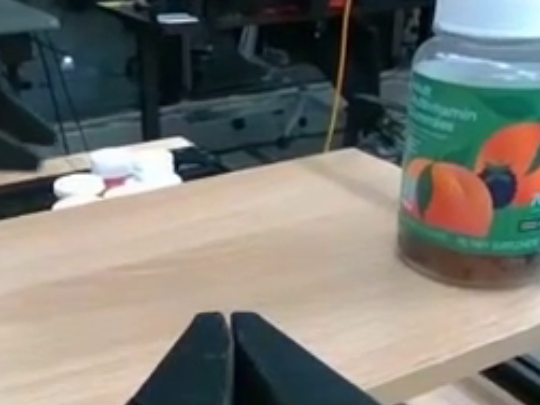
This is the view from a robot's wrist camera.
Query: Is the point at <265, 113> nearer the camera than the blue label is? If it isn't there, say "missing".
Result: missing
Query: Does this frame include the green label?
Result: Yes.
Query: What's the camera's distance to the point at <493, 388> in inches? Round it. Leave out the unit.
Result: 19
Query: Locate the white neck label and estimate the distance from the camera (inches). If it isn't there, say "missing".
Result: missing
